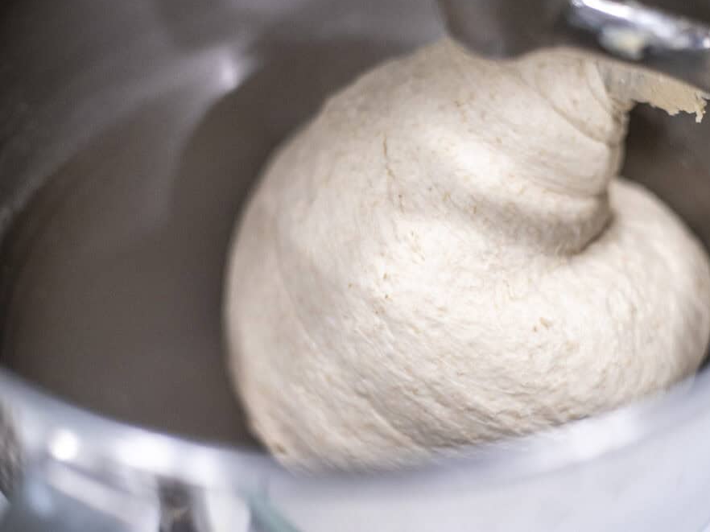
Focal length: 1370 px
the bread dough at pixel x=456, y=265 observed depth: 41 cm.
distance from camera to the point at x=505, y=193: 41 cm.
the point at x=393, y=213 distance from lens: 41 cm.
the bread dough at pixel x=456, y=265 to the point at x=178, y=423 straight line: 12 cm.
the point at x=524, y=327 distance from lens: 40 cm.
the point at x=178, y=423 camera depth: 45 cm.
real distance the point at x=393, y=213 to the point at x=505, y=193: 3 cm.
